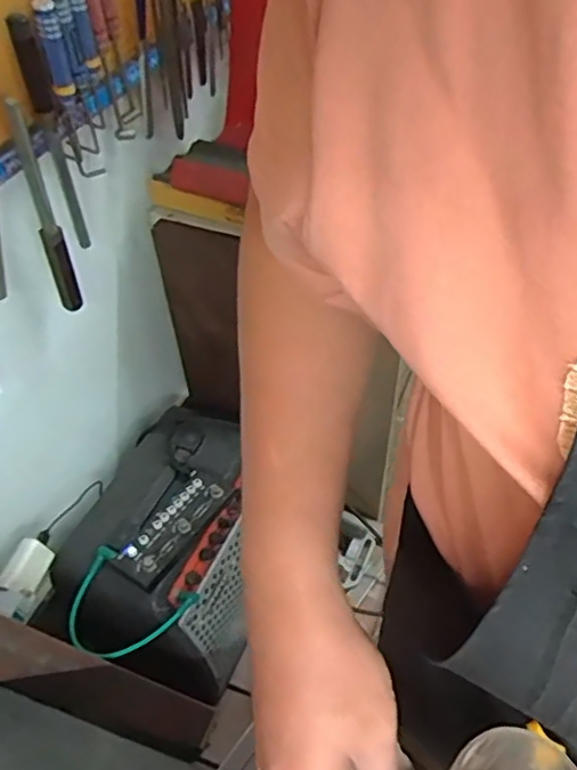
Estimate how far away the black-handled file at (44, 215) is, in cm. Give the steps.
Endpoints: (10, 98), (74, 311)
Real span ≈ 20.9 cm
Span in pixels = √((74 − 10)² + (311 − 98)²) = 222 px
Focal length ≈ 640 px
Distance = focal length × real span / span in pixels = 640 × 20.9 / 222 = 60.3 cm
